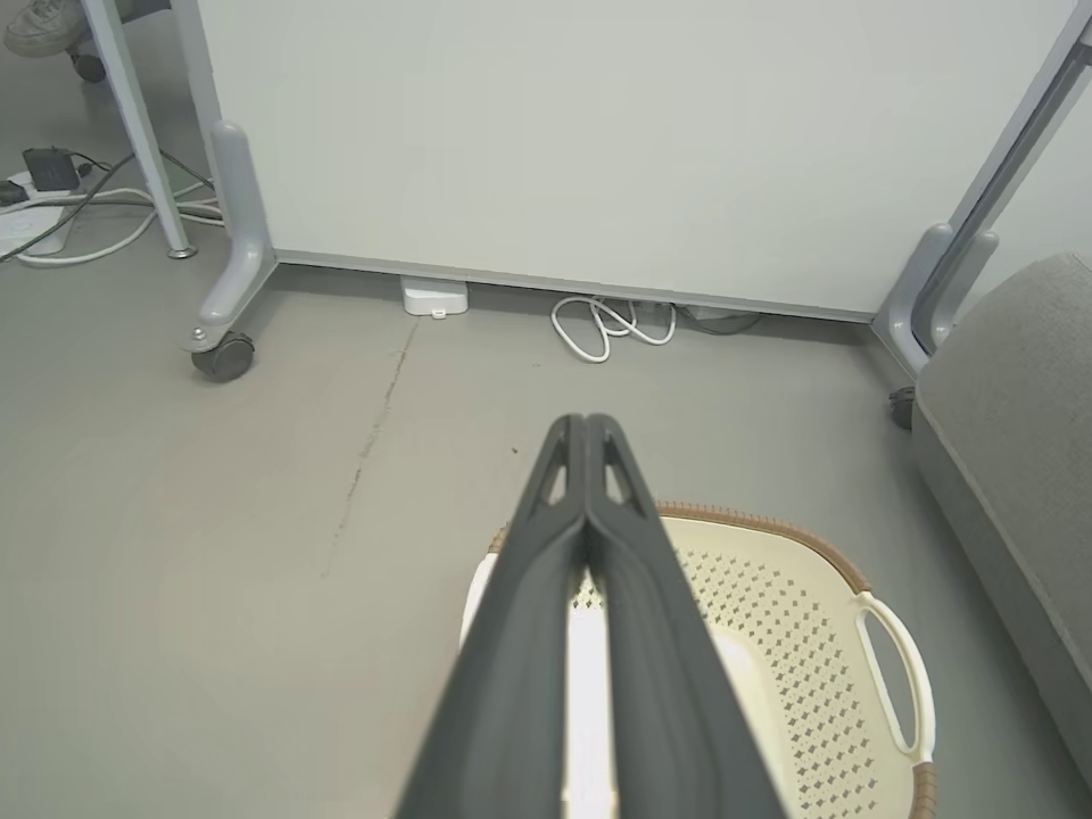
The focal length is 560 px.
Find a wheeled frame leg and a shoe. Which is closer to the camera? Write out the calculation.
Wheeled frame leg: at (218, 348), depth ≈ 63.9 cm
Shoe: at (47, 30), depth ≈ 118.8 cm
Comparison: 63.9 < 118.8
Closer: wheeled frame leg
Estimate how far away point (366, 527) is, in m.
0.553
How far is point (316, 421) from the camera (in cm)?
63.9
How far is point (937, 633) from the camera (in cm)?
57.0
